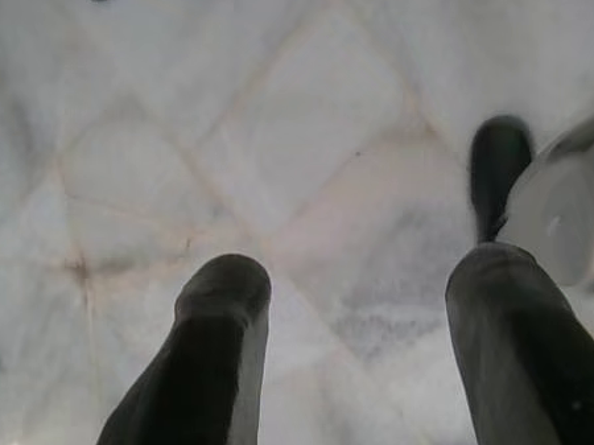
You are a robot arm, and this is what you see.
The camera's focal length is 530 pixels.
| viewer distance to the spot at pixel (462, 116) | 22.0 inches. |
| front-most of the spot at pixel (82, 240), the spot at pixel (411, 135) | The spot at pixel (411, 135). |
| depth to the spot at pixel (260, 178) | 24.0 inches. |
